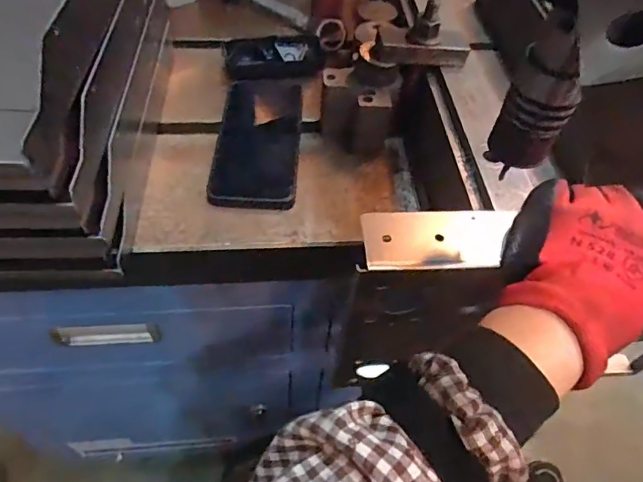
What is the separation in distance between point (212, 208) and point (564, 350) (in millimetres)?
295

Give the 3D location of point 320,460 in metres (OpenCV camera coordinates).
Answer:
(0.000, 0.103, 0.223)

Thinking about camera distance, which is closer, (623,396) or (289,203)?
(289,203)

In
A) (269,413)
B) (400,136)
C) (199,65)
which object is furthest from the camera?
(269,413)

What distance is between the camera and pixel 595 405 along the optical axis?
1.12m

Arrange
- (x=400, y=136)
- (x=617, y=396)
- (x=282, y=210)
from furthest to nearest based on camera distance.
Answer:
(x=617, y=396)
(x=400, y=136)
(x=282, y=210)

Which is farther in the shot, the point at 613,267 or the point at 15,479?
the point at 15,479

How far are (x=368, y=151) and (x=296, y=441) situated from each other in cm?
31.1

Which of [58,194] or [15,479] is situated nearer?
[58,194]

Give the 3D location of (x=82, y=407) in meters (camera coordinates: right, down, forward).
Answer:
(-0.401, 0.281, 0.803)

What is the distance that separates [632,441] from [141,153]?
1.23 metres

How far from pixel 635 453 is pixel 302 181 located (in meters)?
1.13

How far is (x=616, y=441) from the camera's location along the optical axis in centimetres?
110.6

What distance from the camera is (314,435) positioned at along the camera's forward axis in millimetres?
223

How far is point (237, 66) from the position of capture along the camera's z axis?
1.713 ft

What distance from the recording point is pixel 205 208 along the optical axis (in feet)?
1.38

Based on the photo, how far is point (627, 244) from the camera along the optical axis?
0.28 m

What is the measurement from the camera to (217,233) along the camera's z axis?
0.41 metres

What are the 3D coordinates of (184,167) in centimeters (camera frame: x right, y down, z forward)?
(-13.1, -7.1, 45.7)

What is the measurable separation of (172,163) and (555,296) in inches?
13.79

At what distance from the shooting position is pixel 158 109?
502mm

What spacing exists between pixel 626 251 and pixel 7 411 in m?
0.88

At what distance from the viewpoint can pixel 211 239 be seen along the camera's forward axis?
0.40 metres
